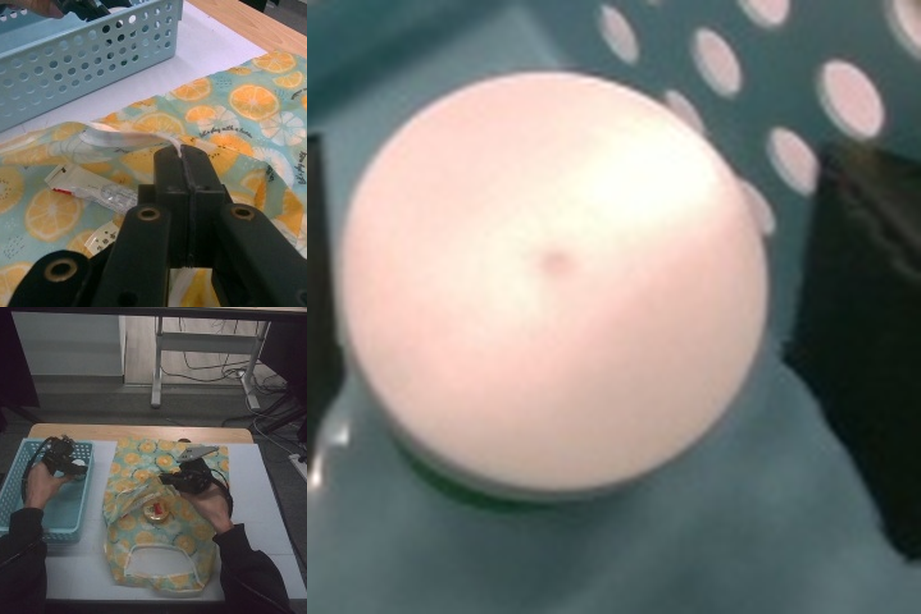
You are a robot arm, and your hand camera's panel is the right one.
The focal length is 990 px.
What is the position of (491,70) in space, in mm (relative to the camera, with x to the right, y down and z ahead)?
(-19, -37, 152)

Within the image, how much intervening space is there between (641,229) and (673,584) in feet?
0.216

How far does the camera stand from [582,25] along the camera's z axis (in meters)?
0.142

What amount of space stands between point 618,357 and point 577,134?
0.86 inches

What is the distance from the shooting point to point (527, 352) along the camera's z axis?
88 mm

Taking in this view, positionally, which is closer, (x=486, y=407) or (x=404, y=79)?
(x=486, y=407)

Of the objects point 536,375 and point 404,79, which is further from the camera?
point 404,79

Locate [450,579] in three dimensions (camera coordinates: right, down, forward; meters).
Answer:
(-0.023, 0.038, 0.135)

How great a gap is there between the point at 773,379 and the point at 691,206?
60mm

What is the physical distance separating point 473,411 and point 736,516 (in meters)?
0.067

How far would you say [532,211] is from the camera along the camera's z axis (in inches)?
3.60

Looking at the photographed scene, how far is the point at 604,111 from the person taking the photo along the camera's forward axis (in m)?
0.095

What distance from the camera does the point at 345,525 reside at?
13.4 centimetres

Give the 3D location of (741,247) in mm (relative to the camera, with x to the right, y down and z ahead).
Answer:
(11, -5, 93)

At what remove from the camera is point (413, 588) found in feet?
0.439

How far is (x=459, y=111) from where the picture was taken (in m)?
0.094

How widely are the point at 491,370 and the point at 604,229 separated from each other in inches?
0.67

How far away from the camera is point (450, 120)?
9.3 cm

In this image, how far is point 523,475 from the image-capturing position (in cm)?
8.6
